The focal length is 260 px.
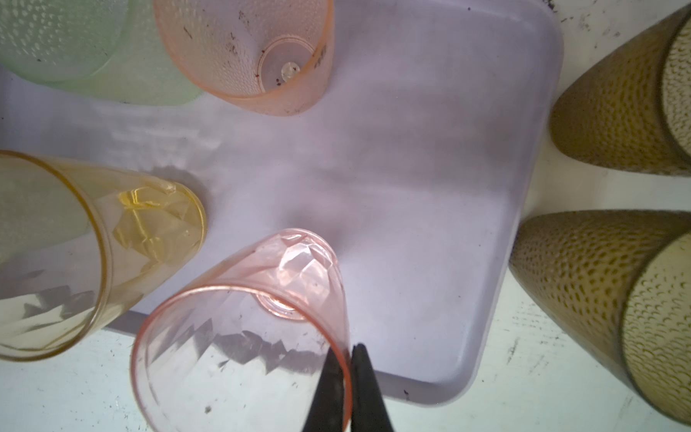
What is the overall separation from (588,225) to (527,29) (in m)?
0.125

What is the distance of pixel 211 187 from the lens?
19.0 centimetres

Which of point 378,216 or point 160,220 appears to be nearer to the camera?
point 160,220

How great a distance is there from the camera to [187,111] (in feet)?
0.604

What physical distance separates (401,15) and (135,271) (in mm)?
207

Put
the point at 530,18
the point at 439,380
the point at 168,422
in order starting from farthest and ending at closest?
the point at 439,380 > the point at 530,18 > the point at 168,422

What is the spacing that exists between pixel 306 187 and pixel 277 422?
12.5 centimetres

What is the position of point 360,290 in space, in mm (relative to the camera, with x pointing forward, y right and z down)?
(195, 11, 52)

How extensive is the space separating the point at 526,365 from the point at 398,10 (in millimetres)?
259

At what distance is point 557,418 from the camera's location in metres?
0.206

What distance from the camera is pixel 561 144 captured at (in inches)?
6.73

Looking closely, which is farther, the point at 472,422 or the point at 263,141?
the point at 472,422

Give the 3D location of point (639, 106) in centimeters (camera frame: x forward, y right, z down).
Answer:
(11.0, 12.8, -4.5)

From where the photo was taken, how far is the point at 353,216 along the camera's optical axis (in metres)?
0.188

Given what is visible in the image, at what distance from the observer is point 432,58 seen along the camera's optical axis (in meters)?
0.172

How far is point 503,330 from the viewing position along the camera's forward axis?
198mm

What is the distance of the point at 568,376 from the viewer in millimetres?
201

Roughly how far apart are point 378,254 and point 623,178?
178mm

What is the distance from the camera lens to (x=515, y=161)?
177mm

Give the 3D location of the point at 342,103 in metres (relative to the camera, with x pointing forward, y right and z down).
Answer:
(0.178, -0.002, -0.074)

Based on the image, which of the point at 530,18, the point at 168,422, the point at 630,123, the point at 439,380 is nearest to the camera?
the point at 168,422

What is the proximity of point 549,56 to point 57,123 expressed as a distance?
1.134 ft
